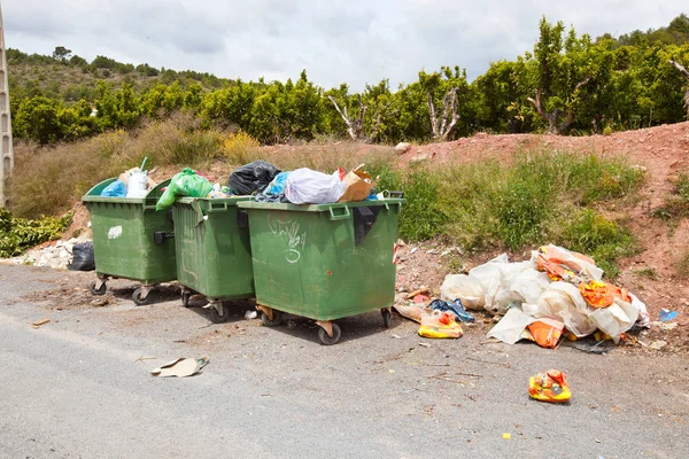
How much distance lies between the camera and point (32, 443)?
368 cm

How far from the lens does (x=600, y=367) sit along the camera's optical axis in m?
4.95

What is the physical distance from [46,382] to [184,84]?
49693mm

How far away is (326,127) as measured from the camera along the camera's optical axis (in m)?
20.1

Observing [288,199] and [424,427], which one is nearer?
[424,427]

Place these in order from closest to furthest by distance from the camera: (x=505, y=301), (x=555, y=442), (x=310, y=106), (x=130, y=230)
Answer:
(x=555, y=442) < (x=505, y=301) < (x=130, y=230) < (x=310, y=106)

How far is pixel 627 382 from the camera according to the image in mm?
4637

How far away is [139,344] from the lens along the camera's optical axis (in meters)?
5.77

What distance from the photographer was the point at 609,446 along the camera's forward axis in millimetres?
3564

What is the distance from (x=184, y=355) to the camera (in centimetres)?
543

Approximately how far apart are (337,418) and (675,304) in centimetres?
386

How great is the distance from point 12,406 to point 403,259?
5095mm

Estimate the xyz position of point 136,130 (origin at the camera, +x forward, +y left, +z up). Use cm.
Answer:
(1819, 594, 283)

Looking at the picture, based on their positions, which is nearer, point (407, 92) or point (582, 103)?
point (582, 103)

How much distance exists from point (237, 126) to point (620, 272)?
42.8 ft

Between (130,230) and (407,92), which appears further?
(407,92)

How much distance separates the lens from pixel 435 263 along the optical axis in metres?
7.95

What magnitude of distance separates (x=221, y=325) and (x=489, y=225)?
3.38 m

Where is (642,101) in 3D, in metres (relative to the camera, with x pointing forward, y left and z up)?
(15.34, -7.16, 3.08)

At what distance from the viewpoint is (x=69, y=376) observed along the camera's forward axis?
4.87m

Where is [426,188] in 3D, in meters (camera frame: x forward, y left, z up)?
(9.16, -1.18, 0.58)

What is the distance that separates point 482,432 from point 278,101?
55.1ft

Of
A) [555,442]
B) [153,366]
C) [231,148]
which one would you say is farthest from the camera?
[231,148]
